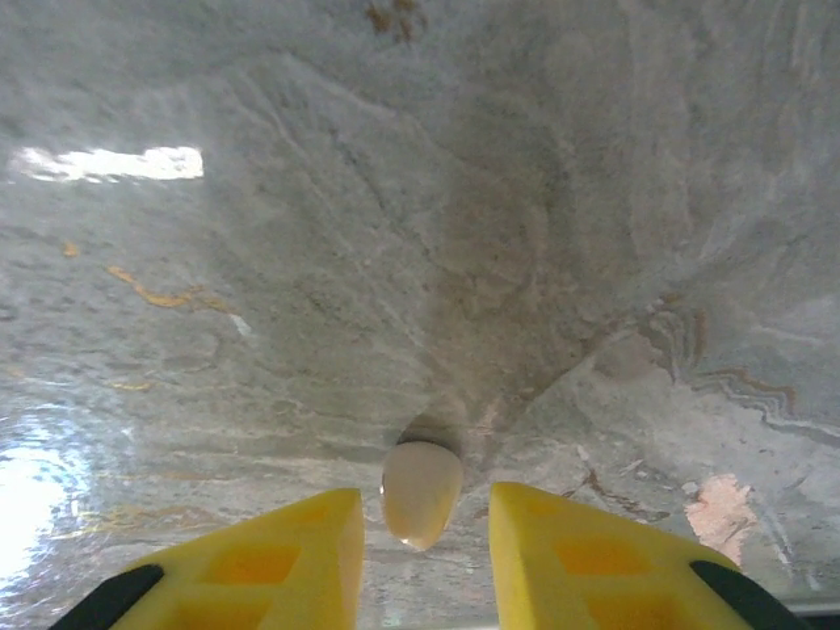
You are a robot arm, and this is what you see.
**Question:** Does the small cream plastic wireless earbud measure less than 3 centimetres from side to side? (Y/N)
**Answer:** Y

